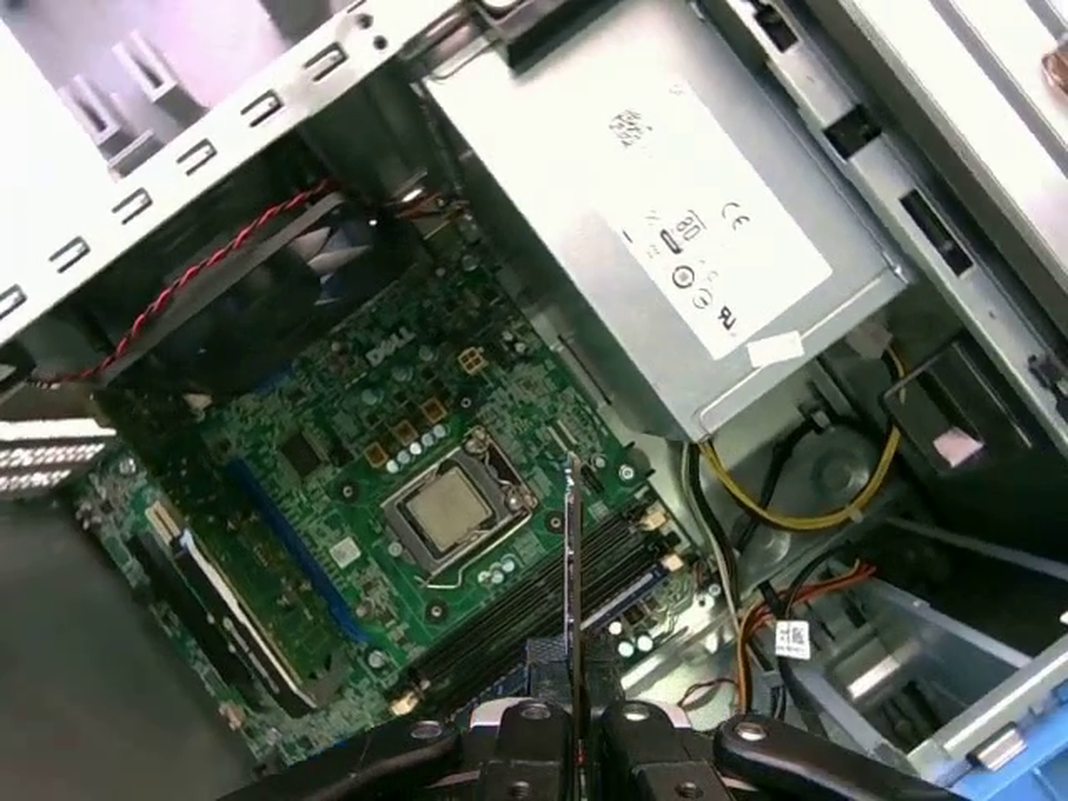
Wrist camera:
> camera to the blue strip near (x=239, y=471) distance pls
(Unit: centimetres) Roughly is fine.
33 cm
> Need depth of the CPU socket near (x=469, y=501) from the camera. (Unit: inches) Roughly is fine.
13 in
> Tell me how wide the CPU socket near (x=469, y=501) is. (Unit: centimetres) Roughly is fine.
7 cm
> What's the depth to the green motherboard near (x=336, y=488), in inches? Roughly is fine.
13 in
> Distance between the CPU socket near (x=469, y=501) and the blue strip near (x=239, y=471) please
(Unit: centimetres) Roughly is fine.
12 cm
